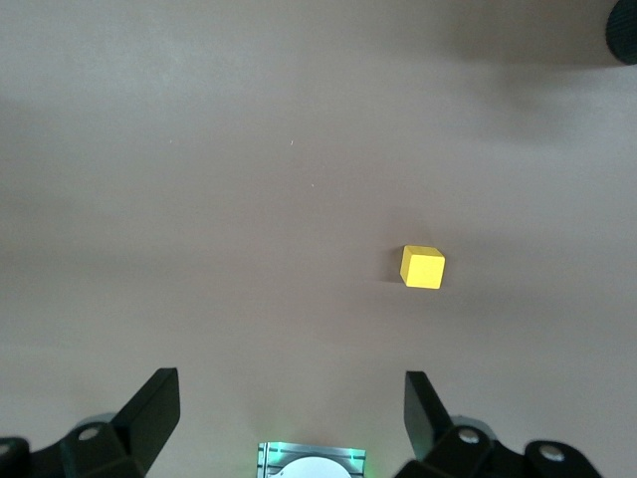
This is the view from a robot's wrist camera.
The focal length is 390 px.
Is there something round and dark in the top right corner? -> Yes, partly in view
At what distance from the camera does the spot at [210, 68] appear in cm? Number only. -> 52.6
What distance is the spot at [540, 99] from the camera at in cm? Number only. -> 53.4
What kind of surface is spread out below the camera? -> A plain, smooth greyish surface
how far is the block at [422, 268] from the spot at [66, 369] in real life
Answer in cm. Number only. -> 62.1
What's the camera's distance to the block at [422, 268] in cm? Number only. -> 55.0
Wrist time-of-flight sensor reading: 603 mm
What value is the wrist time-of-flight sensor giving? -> 603 mm
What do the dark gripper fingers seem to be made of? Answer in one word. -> Plastic
